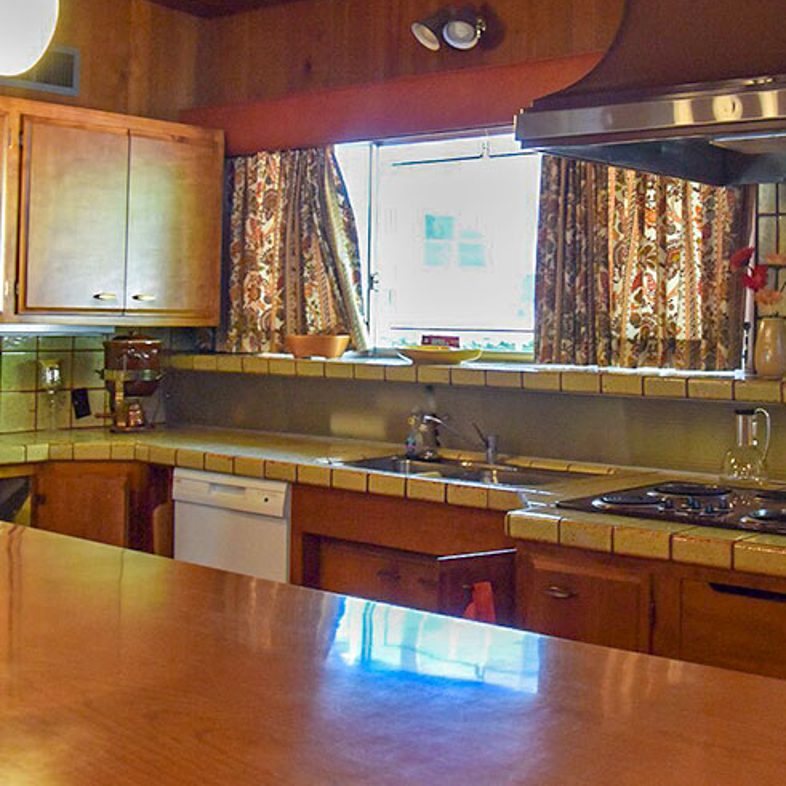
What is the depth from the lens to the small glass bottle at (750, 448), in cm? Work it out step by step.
Edges: (752, 407), (744, 480)
Real size across the view ≈ 20.3 cm
Size in pixels = √((752 − 744)² + (480 − 407)²) = 73 px
Focal length ≈ 1280 px
Distance = focal length × real size / size in pixels = 1280 × 20.3 / 73 = 355.9 cm
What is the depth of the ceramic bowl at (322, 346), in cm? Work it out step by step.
Edges: (285, 346), (349, 346)
Real size across the view ≈ 22.8 cm
Size in pixels = 349 − 285 = 64 px
Distance = focal length × real size / size in pixels = 1280 × 22.8 / 64 = 456.0 cm
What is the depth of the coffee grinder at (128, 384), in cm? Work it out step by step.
Edges: (132, 336), (132, 432)
Real size across the view ≈ 35.2 cm
Size in pixels = 432 − 336 = 96 px
Distance = focal length × real size / size in pixels = 1280 × 35.2 / 96 = 469.3 cm
